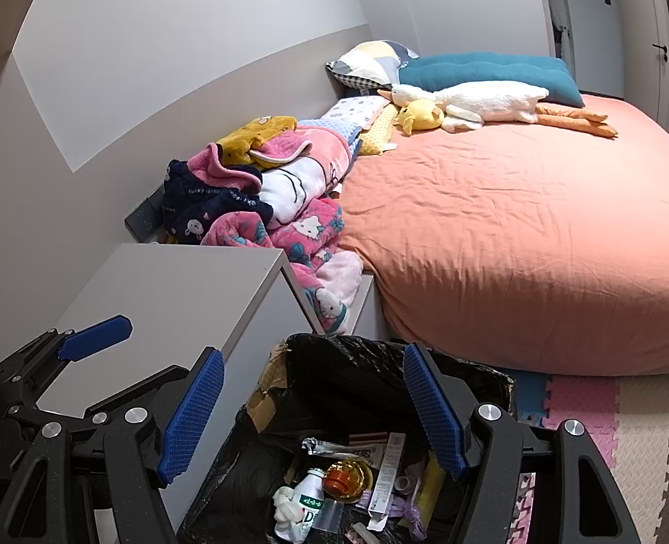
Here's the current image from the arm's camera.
> Of the point at column 121, row 155 and the point at column 466, row 434, is the latter farther from the camera? Answer yes or no.
no
> closer one? the point at column 528, row 401 / the point at column 95, row 321
the point at column 95, row 321
> Camera-to-point at column 550, row 406 range? Roughly is fine.
76 cm
> What's the z-distance of the point at column 146, row 55 from the camera? Roughly is fine.
59 cm
> What distance separates the point at column 95, row 321 from the point at column 146, row 55? Roughly is fine.
70 cm
> How far off is the point at column 490, row 70 from whoever took this picture? Roughly is fine.
126 cm
